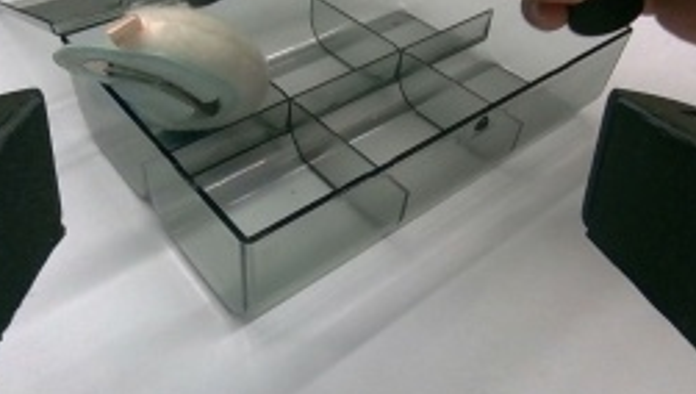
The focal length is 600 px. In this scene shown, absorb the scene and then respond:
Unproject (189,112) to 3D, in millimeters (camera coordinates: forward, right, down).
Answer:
(206, -56, -30)

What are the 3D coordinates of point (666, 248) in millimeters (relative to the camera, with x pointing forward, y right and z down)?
(93, 45, 7)

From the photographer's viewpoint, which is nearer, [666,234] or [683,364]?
[666,234]

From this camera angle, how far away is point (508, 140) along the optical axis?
232 mm

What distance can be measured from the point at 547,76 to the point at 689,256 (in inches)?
5.39

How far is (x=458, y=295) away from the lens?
0.20 meters

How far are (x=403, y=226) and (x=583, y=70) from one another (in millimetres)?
90

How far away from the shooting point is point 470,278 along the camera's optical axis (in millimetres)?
209

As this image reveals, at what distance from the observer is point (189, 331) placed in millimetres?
184

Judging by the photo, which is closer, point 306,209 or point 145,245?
point 306,209

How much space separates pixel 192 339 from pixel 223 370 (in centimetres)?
1.4

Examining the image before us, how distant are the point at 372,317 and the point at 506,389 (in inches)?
1.67

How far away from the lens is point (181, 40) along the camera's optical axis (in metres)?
0.19

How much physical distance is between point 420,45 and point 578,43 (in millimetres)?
65

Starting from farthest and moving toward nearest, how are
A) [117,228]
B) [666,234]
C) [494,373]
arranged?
[117,228] > [494,373] > [666,234]

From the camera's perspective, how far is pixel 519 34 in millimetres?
278

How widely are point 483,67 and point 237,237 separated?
7.23 inches

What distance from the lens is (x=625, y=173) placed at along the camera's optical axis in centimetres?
9.8

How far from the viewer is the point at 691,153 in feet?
0.28

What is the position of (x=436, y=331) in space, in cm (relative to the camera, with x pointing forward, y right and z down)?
(19.4, 2.6, 4.1)

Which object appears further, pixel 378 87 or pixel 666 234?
pixel 378 87

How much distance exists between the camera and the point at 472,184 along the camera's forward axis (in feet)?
0.79

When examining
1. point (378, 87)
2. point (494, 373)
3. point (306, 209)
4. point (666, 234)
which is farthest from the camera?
point (378, 87)
